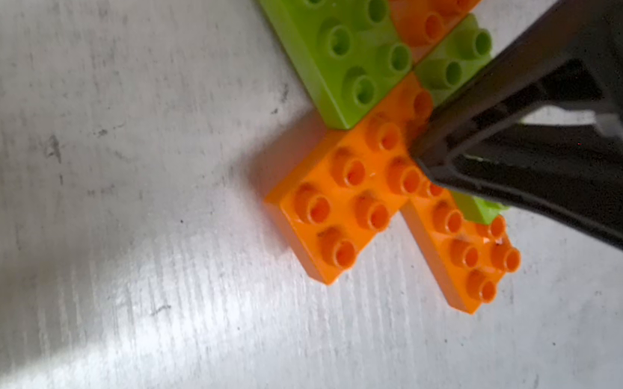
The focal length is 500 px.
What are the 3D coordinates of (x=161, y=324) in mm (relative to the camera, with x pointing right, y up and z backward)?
(-46, -37, -148)

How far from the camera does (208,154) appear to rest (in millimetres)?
151

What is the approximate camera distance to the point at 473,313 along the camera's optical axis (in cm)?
21.6

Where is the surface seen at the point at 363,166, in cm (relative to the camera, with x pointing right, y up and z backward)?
(1.4, 0.8, -16.2)

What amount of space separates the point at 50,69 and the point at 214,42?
1.96 inches

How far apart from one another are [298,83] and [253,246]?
0.171 feet

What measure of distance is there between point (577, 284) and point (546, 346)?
3.1 centimetres

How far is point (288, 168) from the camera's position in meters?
0.169

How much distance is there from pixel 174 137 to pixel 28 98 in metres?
0.043

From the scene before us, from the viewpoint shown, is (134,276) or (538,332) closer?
(134,276)

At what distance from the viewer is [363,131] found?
163 mm

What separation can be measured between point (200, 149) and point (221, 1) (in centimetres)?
4.3

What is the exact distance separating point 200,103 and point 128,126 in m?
0.023

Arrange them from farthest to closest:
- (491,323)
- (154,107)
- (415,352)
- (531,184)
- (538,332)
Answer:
(538,332) > (491,323) > (415,352) > (531,184) > (154,107)

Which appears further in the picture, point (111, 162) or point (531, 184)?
point (531, 184)

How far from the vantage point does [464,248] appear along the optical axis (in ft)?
0.668

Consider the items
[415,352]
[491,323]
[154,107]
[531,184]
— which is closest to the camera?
[154,107]

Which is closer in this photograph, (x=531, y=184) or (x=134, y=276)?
(x=134, y=276)

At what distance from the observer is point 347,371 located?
196mm

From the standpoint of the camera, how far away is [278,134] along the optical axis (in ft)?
0.542

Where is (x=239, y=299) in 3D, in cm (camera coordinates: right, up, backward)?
(-2.4, -3.2, -16.4)

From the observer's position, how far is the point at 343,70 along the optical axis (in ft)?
0.500

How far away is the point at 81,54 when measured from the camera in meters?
0.123
